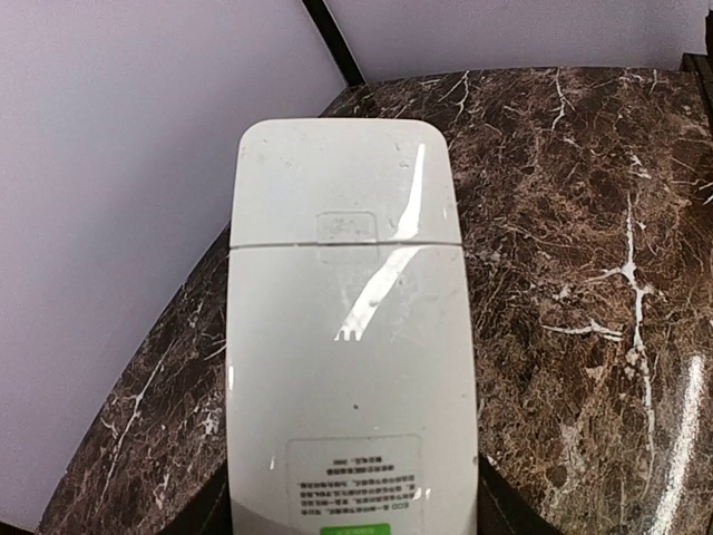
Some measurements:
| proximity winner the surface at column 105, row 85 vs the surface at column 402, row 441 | The surface at column 402, row 441 |
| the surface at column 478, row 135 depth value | 49.1 cm |
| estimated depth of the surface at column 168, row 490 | 34.6 cm |
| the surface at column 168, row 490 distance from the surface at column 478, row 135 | 59.7 cm |
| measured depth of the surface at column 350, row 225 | 8.4 cm |
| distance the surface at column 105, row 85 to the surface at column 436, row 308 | 61.9 cm |
